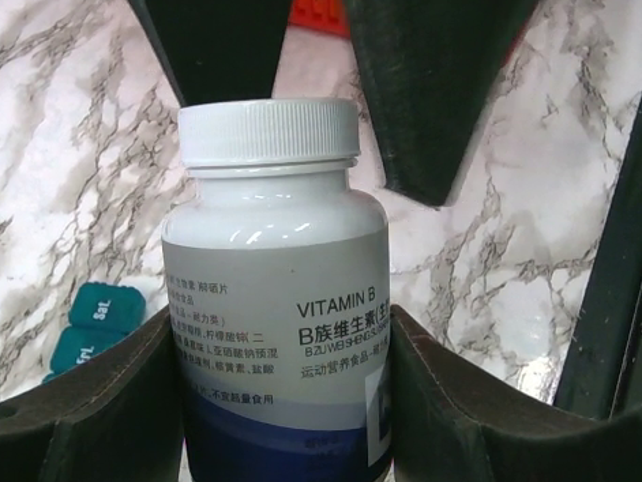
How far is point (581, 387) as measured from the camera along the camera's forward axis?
0.313 meters

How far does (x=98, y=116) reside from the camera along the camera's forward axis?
42.0cm

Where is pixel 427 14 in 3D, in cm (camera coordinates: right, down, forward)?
(1.6, -3.3, 7.9)

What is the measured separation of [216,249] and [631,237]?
0.349 m

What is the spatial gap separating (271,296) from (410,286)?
25.6 centimetres

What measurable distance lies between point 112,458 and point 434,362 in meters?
0.058

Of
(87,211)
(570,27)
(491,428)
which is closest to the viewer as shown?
(491,428)

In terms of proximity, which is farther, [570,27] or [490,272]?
[570,27]

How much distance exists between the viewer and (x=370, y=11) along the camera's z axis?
77mm

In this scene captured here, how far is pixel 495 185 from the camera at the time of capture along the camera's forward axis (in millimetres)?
380

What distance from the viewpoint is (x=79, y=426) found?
0.072 metres

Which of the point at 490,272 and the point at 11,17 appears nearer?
the point at 490,272

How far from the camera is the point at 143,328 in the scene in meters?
0.121

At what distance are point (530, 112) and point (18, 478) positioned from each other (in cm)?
42.4

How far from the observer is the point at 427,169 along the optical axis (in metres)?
0.088

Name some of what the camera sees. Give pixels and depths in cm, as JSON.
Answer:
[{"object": "white-capped bottle", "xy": [274, 258], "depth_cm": 9.6}]

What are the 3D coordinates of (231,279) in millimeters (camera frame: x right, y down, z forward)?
(-17, 7, 98)

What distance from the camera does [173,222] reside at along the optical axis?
0.352 feet
